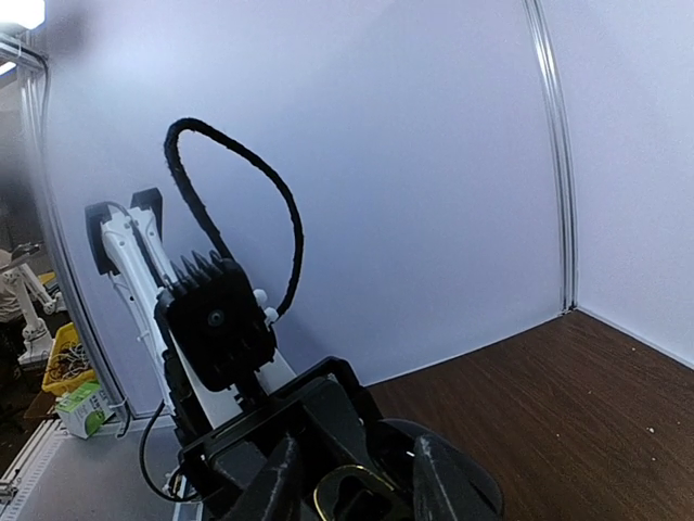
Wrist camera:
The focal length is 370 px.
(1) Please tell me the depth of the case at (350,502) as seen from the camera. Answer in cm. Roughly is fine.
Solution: The depth is 9 cm.
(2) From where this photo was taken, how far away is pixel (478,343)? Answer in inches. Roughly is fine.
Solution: About 30 in.
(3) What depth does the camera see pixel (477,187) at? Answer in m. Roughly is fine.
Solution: It's 0.67 m away.
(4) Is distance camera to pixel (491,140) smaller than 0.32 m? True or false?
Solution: False
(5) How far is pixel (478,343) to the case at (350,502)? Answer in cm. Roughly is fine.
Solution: I get 73 cm.
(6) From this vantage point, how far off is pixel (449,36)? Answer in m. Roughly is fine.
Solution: 0.59 m, roughly.
